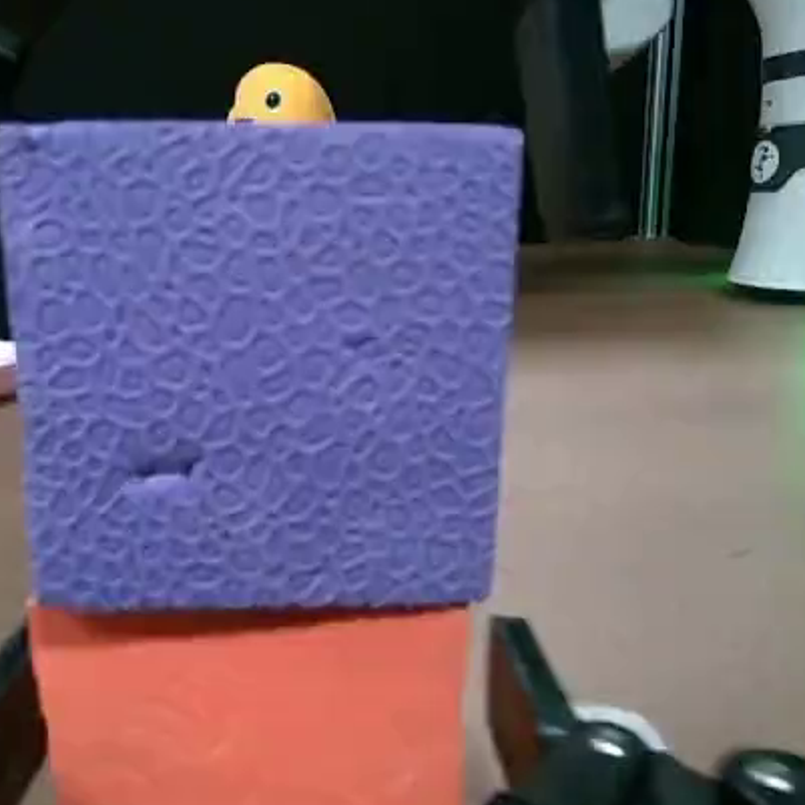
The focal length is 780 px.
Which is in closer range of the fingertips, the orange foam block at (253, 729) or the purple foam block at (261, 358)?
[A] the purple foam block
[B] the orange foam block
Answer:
B
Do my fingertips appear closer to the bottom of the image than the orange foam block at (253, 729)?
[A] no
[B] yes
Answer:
A
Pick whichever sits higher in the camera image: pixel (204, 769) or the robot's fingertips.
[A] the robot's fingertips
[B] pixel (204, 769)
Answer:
A
